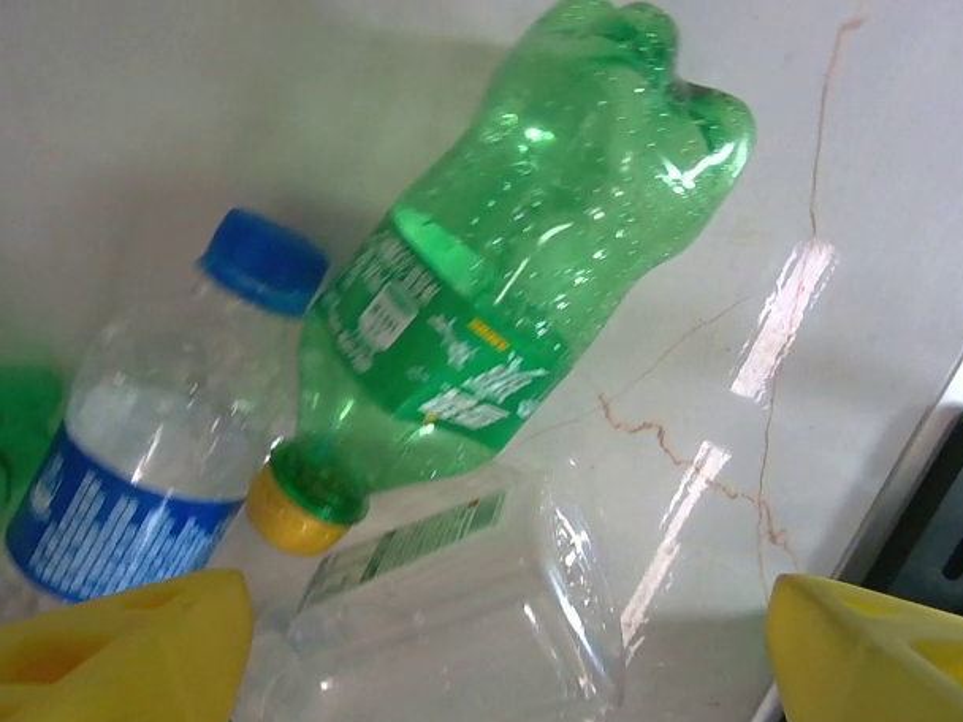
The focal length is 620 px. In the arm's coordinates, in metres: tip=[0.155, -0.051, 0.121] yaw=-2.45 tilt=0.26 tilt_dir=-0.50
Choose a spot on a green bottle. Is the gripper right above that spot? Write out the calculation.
Green bottle: pixel (506, 315)
Where the gripper would land: (543, 411)
Error right in the image ~ -0.006 m
Error up in the image ~ 0.038 m
Image right, in the arm's axes = (cos(yaw), sin(yaw)) = (cos(-2.45), sin(-2.45)) = (-0.770, -0.638)
Image up, in the arm's axes = (-sin(yaw), cos(yaw)) = (0.638, -0.770)
Move = error right * image right + error up * image up = -0.006 * (-0.770, -0.638) + 0.038 * (0.638, -0.770) = (0.029, -0.025) m
Target = tip + move = (0.155, -0.051) + (0.029, -0.025) = (0.184, -0.076) m
Length of the move = sqrt(0.029**2 + (-0.025)**2) = 0.038 m
Lined up (within 0.02 m)? 0.038 >= 0.02, so no
